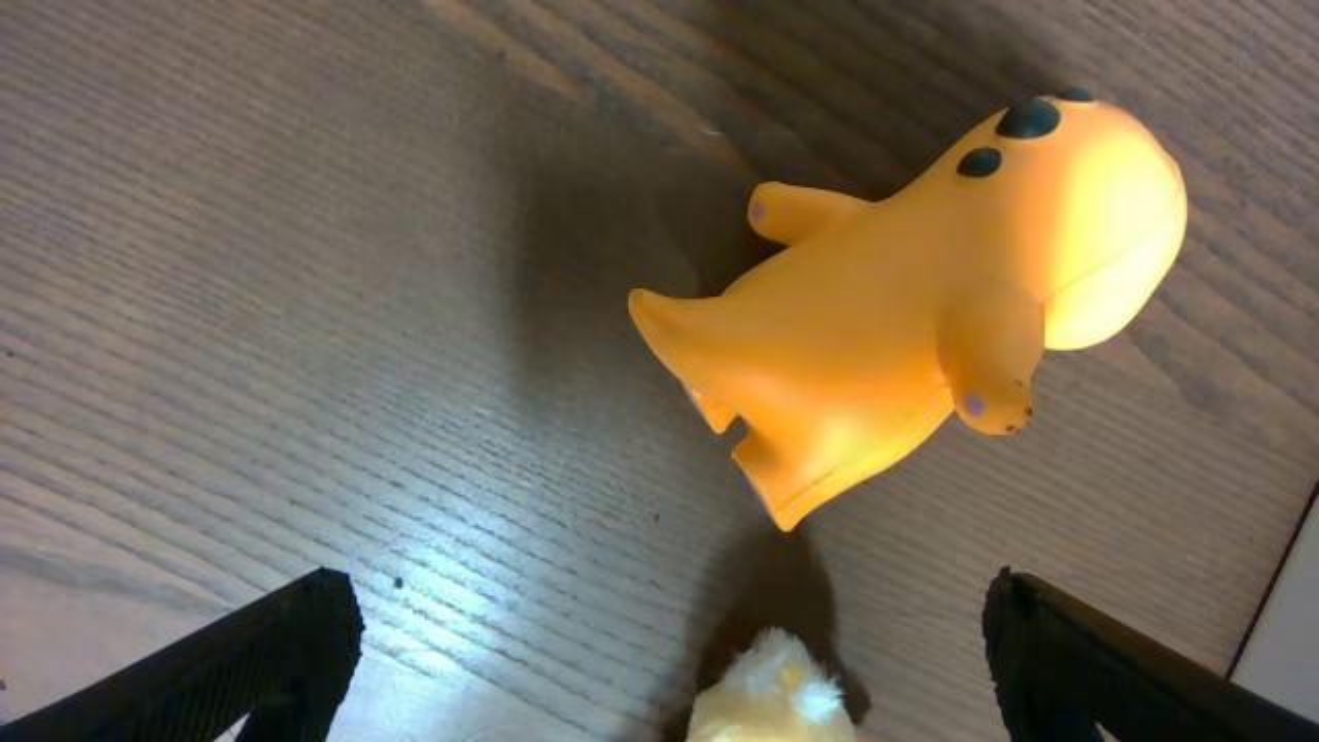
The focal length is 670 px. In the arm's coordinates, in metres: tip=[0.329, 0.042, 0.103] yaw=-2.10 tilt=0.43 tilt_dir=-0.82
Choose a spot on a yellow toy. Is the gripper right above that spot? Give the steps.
Yellow toy: pixel (887, 328)
Spot straight below the gripper: (613, 463)
Error right in the picture ≈ 0.058 m
Error up in the picture ≈ 0.041 m
Picture right, in the arm's axes = (cos(yaw), sin(yaw)) = (cos(-2.10), sin(-2.10)) = (-0.505, -0.863)
Picture up, in the arm's axes = (-sin(yaw), cos(yaw)) = (0.863, -0.505)
Move = error right × picture right + error up × picture up = 0.058 × (-0.505, -0.863) + 0.041 × (0.863, -0.505) = (0.006, -0.071) m
Goal = tip + move = (0.329, 0.042) + (0.006, -0.071) = (0.335, -0.029) m
Distance to move = √(0.006² + (-0.071)²) = 0.071 m
Lined up (within 0.02 m)? 0.071 ≥ 0.02, so no
